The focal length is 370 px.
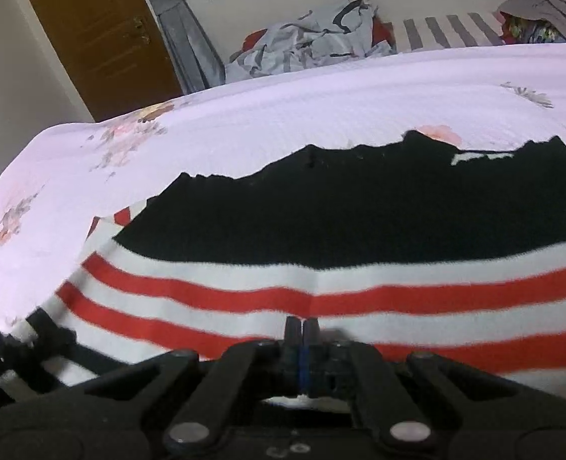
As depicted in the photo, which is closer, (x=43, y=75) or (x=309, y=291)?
(x=309, y=291)

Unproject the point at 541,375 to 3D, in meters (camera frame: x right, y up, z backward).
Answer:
(0.110, -0.062, -0.123)

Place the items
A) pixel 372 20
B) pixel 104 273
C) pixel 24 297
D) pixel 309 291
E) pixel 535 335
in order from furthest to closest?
pixel 372 20, pixel 24 297, pixel 104 273, pixel 309 291, pixel 535 335

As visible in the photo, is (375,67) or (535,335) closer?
(535,335)

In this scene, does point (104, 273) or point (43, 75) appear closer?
point (104, 273)

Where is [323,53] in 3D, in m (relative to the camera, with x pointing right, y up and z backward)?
(0.135, 0.621, -1.212)

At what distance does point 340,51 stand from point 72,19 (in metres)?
1.838

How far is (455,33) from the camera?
3.982 feet

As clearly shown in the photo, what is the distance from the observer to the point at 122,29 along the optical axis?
1.856 metres

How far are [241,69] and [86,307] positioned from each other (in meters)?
1.127

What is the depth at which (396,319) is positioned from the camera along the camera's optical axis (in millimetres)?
171

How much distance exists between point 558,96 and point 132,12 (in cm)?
217.5

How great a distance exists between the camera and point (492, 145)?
0.259m

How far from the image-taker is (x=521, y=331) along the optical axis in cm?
14.1

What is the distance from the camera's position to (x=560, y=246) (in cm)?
16.1

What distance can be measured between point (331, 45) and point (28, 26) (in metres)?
2.218

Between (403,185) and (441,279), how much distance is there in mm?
96

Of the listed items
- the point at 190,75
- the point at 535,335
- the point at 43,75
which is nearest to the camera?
the point at 535,335

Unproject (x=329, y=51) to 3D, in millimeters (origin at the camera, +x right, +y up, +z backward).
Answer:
(157, 631, -1213)

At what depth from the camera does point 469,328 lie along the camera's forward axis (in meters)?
0.153

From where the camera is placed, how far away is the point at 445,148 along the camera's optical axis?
263 mm

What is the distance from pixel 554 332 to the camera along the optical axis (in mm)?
133

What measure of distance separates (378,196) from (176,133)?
32.6 centimetres
